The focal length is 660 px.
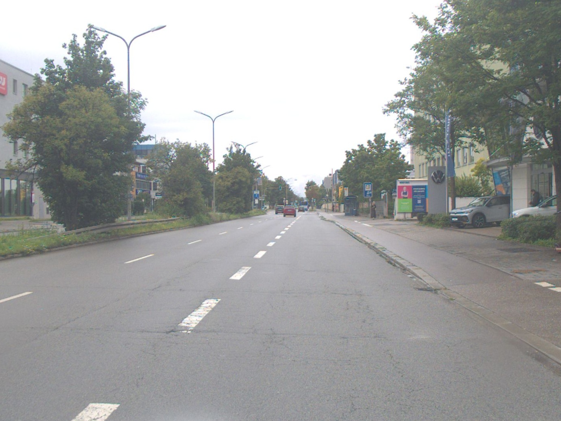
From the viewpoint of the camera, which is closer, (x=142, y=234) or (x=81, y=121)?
(x=81, y=121)

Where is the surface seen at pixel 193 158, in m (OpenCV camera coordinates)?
(-6.16, -3.52, 46.25)

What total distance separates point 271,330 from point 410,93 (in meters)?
35.0

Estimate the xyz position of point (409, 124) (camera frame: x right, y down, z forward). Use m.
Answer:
(8.12, -5.14, 41.31)

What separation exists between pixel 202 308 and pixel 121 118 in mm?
19605

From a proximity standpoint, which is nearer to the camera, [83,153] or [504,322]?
[504,322]

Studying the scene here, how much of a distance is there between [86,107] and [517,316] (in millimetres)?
18842

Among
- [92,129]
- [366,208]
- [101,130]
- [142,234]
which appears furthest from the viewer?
[366,208]

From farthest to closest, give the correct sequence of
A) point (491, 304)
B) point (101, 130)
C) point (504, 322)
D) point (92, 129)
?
point (101, 130) → point (92, 129) → point (491, 304) → point (504, 322)

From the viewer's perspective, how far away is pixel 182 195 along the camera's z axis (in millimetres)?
45023

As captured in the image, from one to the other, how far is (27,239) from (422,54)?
14060mm

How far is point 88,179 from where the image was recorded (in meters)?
26.5

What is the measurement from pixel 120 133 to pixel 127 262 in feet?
34.9

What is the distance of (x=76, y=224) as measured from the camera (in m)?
25.2

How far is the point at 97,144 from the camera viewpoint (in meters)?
26.3

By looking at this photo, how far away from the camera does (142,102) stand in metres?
27.1

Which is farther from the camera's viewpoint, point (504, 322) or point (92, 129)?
point (92, 129)

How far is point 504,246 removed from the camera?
22.2 meters

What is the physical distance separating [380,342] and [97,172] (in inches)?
838

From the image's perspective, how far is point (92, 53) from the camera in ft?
90.2

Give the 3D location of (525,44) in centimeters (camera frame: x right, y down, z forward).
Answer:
(613, -395, 1633)

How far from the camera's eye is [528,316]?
373 inches

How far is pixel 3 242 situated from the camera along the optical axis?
18.2 meters
